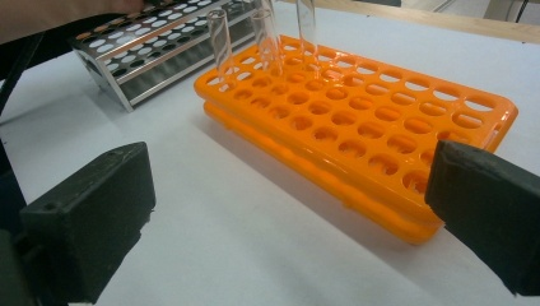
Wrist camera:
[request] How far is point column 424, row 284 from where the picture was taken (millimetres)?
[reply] It's roughly 165 mm from the lens.
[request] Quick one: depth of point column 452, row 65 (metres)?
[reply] 0.313 m from the camera.
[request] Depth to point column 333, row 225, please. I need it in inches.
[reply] Estimated at 7.9 in.
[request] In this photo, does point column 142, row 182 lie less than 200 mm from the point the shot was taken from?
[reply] Yes
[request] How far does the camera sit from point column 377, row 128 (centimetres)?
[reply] Estimated at 19.4 cm.
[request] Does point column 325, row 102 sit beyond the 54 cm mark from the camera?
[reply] No
